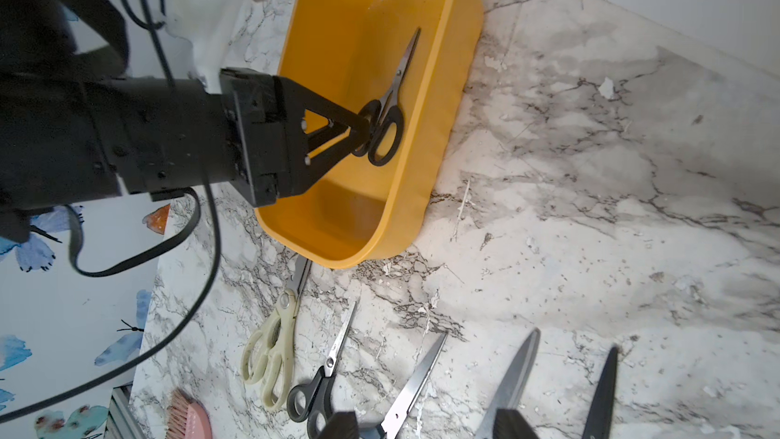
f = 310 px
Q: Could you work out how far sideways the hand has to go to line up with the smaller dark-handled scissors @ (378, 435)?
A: 1.3 in to the left
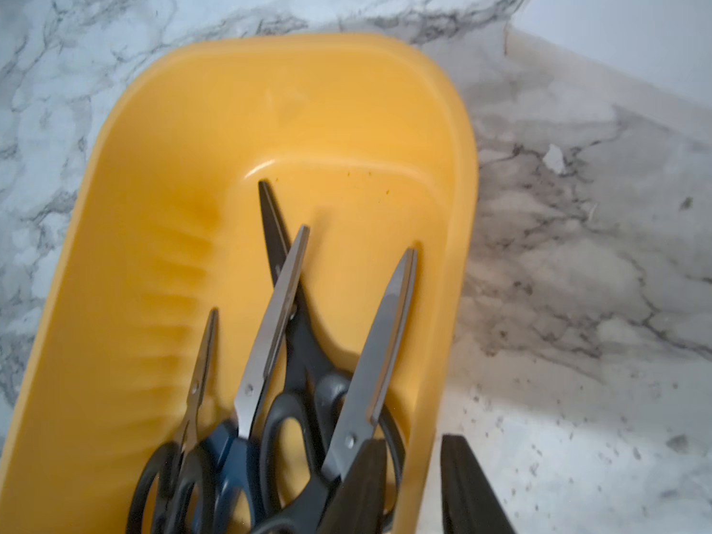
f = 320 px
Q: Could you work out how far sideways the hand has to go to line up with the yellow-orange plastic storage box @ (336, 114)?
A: 1.3 in to the left
